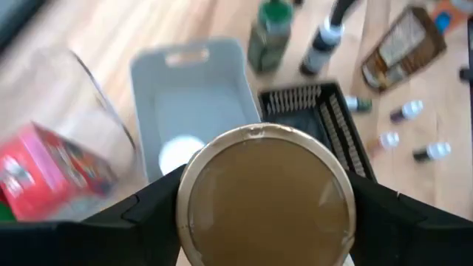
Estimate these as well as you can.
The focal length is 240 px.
- Along the approach direction, how far must the gripper still advance to reach the white lid @ <389, 137>?
- 0.20 m
- Which way should the end effector shift to line up with the white lid @ <389, 137>, left or right?
- Right
- how far in front of the tool tip is the red carton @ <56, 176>, along the approach
- 0.07 m
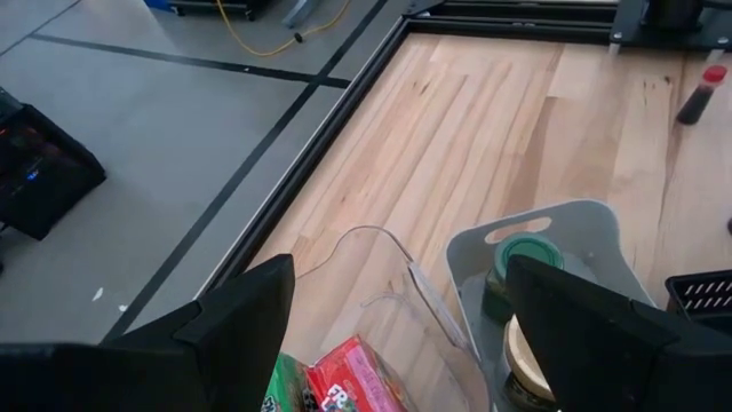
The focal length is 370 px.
- Along the approach direction, how far must the gripper still advance to reach the red carton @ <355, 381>?
- 0.07 m
- Which way should the end effector shift to line up with the tan lid, left or right?
- Right
- how far in front of the tool tip is the tan lid, along the approach
- 0.07 m
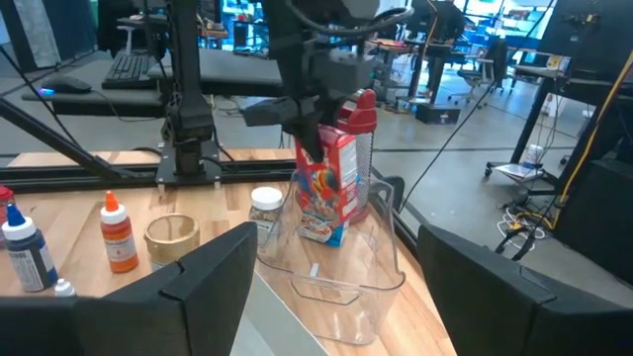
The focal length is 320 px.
- Along the approach direction, how far must the gripper still advance to reach the blue bottle?
- 0.22 m
- Which way should the end effector shift to line up with the blue bottle, left or right?
- Left
- how far in front of the tool tip is the red cereal carton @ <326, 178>, along the approach
- 0.31 m
